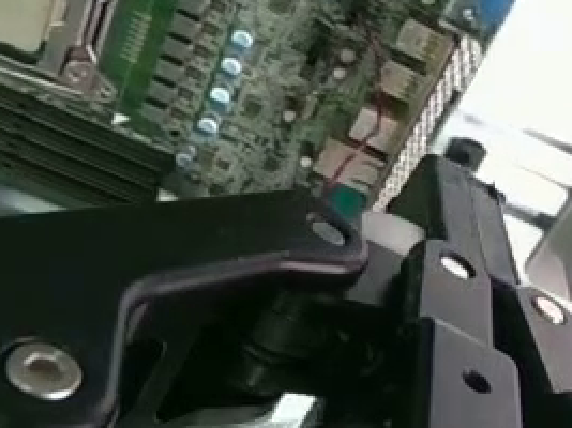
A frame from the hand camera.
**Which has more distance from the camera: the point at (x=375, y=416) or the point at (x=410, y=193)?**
The point at (x=410, y=193)

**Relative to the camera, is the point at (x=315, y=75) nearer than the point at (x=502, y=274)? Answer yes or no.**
No

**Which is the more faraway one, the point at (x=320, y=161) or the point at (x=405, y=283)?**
The point at (x=320, y=161)

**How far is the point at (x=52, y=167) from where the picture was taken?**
38.9 cm

